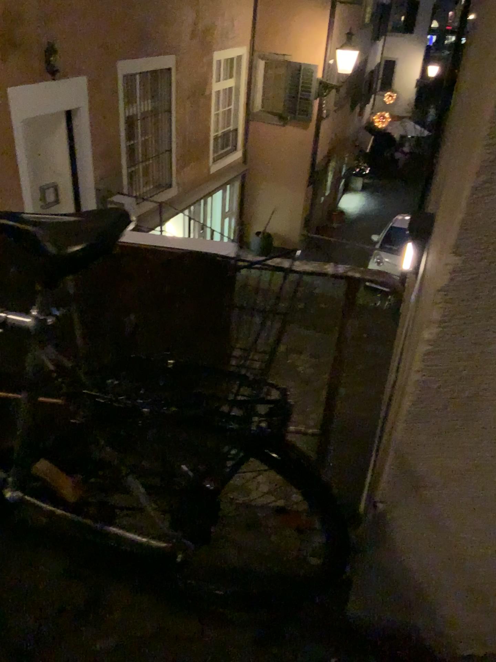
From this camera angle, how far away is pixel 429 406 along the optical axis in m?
1.00

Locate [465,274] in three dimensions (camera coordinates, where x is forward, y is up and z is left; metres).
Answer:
(0.86, 0.08, -0.34)

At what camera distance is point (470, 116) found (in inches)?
36.5

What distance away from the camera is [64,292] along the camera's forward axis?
49.1 inches

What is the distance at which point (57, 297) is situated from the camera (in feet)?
4.08

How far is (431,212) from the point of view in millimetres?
1825

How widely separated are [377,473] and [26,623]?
94 centimetres

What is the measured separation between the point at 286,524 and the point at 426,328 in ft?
2.60

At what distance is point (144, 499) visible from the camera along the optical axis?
1.16 metres

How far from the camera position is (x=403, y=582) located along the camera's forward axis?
125cm

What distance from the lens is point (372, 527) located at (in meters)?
1.21

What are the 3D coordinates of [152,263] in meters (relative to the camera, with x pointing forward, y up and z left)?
(1.19, 0.13, 0.20)

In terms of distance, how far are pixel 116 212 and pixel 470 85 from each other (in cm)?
67

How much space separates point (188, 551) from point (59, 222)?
3.44 ft

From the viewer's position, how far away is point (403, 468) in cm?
110

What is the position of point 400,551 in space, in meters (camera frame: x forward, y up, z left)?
(1.21, -0.50, -0.34)
